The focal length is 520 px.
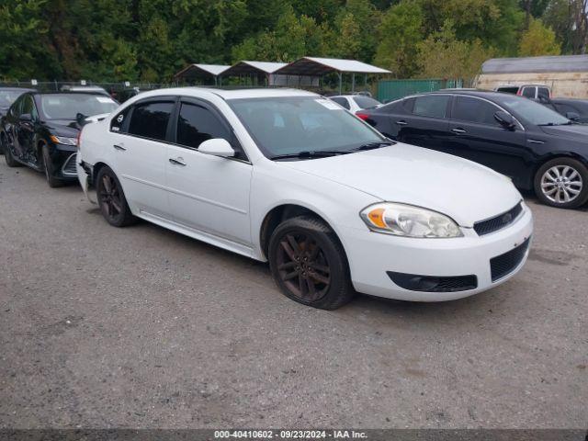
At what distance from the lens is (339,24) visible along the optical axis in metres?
52.2

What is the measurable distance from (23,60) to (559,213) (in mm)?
37959

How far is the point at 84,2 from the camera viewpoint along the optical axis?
122ft

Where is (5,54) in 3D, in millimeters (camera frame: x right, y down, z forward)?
(-19076, -10948, 34344)

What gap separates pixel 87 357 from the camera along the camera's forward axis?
3.24m

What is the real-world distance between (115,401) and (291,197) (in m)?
1.80

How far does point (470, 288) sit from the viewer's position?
3432 millimetres

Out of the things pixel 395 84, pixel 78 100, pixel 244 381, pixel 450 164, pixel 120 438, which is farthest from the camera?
pixel 395 84

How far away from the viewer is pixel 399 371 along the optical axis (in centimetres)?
309

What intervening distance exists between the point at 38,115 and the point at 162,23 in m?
38.1

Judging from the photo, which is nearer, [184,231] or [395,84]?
[184,231]

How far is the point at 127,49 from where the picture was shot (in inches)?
1601

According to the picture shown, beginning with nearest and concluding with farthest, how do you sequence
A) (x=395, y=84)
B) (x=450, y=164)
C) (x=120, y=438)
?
(x=120, y=438) → (x=450, y=164) → (x=395, y=84)

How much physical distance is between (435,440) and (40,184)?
8049 millimetres

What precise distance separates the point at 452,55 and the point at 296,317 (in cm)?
3321

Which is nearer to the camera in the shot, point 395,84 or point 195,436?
point 195,436

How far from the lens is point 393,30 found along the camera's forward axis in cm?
4575

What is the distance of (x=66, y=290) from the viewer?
4277 millimetres

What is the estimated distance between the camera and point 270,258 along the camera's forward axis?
13.4 feet

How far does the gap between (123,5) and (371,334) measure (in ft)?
147

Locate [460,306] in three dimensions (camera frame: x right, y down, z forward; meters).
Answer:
(1.26, 0.65, 3.92)

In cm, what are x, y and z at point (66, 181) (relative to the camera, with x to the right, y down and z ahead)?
(-370, -64, 846)

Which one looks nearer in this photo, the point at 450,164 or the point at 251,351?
the point at 251,351
